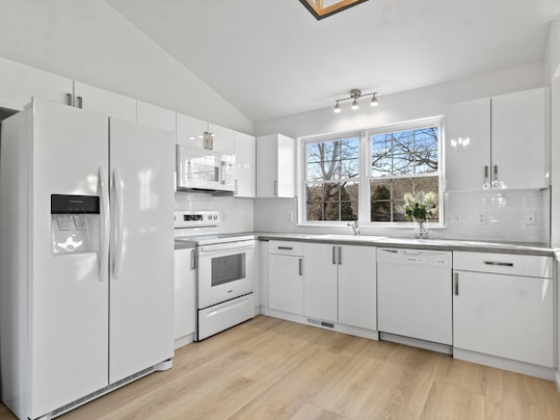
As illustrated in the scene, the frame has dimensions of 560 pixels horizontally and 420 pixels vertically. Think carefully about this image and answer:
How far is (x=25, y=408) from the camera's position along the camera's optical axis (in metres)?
1.83

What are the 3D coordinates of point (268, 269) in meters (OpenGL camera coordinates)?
(-0.12, -0.65, -3.58)

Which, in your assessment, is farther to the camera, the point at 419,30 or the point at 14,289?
the point at 419,30

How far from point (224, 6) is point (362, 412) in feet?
10.1

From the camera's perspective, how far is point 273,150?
3.91m

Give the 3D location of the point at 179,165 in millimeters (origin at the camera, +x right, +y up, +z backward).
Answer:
(-912, 402, -3055)

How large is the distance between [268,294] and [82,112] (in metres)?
2.42

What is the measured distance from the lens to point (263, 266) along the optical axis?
362 cm

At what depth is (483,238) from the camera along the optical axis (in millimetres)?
2855

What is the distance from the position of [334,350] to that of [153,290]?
1517 millimetres

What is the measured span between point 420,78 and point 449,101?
0.36 m

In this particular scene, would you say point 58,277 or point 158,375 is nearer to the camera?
point 58,277

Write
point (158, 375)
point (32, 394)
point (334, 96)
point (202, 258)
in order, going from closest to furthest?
point (32, 394), point (158, 375), point (202, 258), point (334, 96)

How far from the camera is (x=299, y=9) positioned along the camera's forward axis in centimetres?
257

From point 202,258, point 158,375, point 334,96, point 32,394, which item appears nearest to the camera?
point 32,394

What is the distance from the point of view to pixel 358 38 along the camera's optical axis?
2.71 meters

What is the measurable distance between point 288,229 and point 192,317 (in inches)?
67.0

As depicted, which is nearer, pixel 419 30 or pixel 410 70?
pixel 419 30

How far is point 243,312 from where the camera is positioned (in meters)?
3.39

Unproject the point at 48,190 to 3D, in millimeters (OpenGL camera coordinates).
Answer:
(-1249, 103, -1857)

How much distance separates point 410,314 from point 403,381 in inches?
24.7

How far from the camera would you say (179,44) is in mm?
3251

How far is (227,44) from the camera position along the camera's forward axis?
310 centimetres
